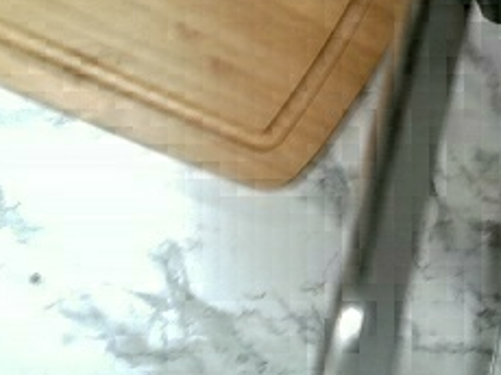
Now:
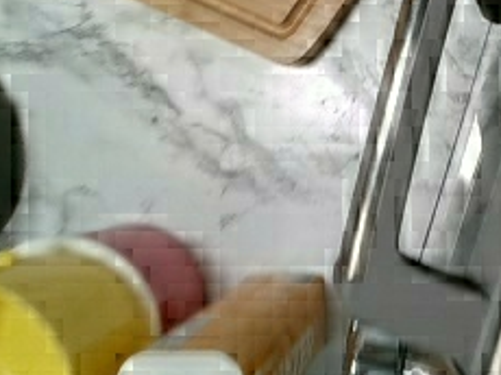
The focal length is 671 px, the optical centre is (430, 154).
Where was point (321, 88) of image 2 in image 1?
[305, 218]
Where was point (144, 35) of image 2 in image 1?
[26, 147]
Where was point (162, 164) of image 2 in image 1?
[45, 351]
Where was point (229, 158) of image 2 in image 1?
[162, 331]
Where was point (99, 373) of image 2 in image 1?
out of view
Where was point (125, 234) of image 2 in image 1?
out of view
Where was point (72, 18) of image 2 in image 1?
out of view
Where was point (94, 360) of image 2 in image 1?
out of view
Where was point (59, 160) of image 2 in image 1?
out of view
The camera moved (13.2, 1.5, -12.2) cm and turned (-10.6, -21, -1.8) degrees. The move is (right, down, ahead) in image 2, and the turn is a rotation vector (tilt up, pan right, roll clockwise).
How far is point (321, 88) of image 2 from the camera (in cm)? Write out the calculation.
Match in image 1: (305, 218)
Lens distortion: small
With the camera's turn undone = (305, 218) rotated by (10.6, 21, 1.8) degrees = (554, 92)
Shift in x = 554 - 321 = 233 px
Pixels from centre = 554 - 430 = 124 px
Depth = (focal length * move right - pixels from centre * move ahead) / shift = (671 * 13.2 - 124 * (-12.2)) / 233 = (8857.2 - (-1512.8)) / 233 = 10370 / 233 = 44.5 cm
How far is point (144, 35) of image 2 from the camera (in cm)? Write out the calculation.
Match in image 1: (26, 147)
Lens distortion: small
With the camera's turn undone = (26, 147) rotated by (10.6, 21, 1.8) degrees = (309, 21)
Shift in x = 309 - 144 = 165 px
Pixels from centre = 309 - 430 = -121 px
Depth = (focal length * move right - pixels from centre * move ahead) / shift = (671 * 13.2 - (-121) * (-12.2)) / 165 = (8857.2 - 1476.2) / 165 = 7381 / 165 = 44.7 cm
